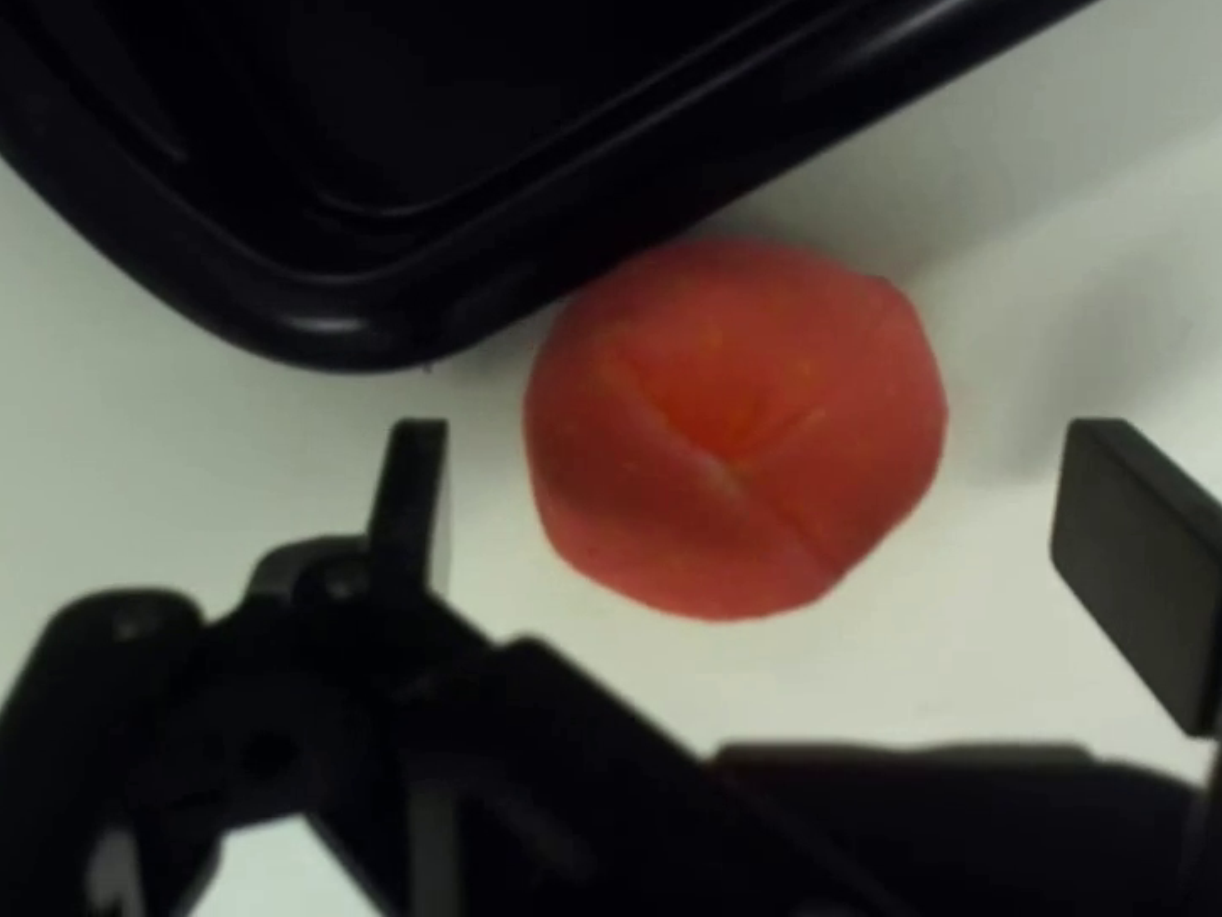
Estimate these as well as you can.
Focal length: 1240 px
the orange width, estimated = 1.9in
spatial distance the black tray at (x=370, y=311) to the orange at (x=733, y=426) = 2.1in
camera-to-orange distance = 5.3in
